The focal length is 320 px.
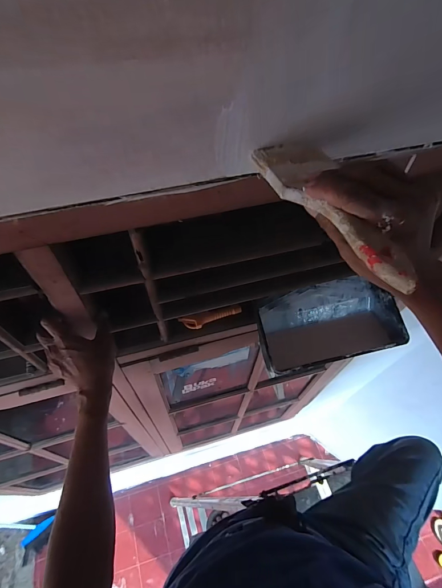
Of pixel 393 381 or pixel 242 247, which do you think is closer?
pixel 242 247

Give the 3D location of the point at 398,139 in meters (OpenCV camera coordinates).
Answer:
(0.200, -0.172, 0.379)

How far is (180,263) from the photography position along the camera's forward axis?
19.47 inches

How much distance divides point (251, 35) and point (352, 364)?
235.7cm

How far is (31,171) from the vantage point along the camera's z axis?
0.893 feet

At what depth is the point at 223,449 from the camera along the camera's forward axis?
225.9cm

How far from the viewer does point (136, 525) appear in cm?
202.2

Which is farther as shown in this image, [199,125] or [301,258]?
[301,258]

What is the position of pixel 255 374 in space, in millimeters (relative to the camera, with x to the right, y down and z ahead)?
(106, 255, 980)

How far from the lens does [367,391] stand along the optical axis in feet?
7.39

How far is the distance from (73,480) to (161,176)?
363mm

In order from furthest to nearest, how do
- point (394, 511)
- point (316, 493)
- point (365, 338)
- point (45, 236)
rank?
1. point (365, 338)
2. point (316, 493)
3. point (394, 511)
4. point (45, 236)

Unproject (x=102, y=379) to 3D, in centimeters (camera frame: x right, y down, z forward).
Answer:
(-16.2, 11.8, 41.8)

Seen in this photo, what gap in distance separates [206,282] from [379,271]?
336 millimetres

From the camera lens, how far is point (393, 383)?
214.4 cm

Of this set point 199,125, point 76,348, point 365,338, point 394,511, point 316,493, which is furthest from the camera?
point 365,338

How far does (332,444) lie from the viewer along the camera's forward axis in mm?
2381

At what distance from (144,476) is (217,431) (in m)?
0.59

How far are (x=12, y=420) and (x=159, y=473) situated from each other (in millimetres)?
1636

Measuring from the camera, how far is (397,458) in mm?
617

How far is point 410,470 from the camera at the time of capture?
602mm

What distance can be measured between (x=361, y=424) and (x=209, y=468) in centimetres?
116.6

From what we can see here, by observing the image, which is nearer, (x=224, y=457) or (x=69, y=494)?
(x=69, y=494)
